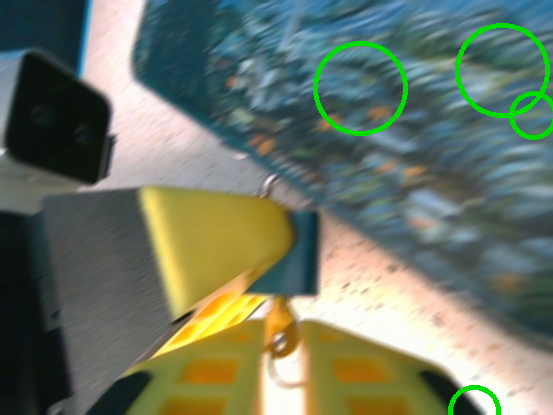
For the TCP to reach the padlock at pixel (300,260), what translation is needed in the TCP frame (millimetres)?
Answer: right: 5mm, up: 17mm and forward: 12mm
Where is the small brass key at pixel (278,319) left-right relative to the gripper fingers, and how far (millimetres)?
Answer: left: 1mm
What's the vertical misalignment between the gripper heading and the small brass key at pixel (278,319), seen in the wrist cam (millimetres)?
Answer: up: 2mm
